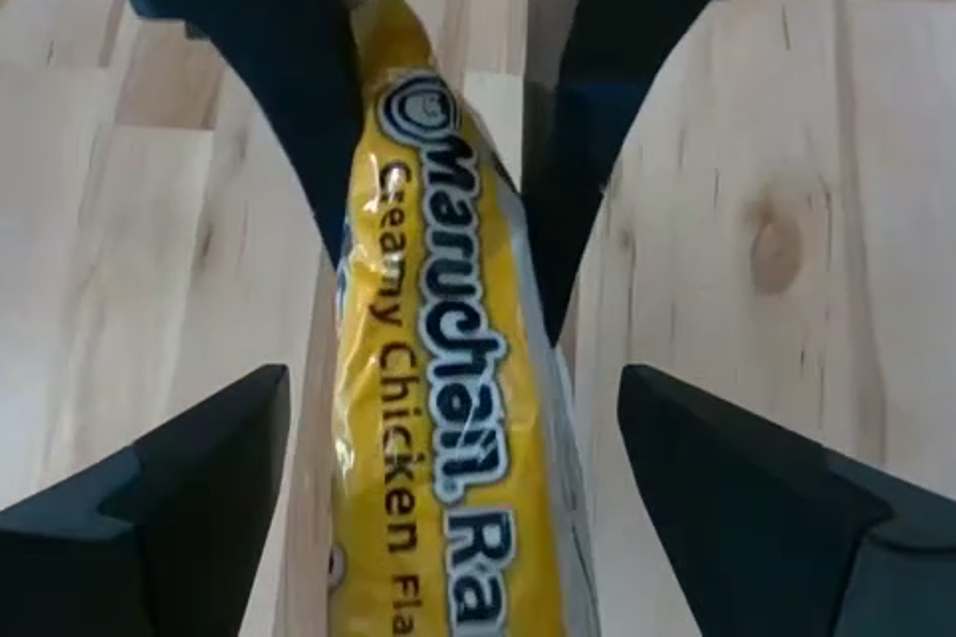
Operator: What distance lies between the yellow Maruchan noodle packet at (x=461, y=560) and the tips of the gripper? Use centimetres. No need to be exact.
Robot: 3
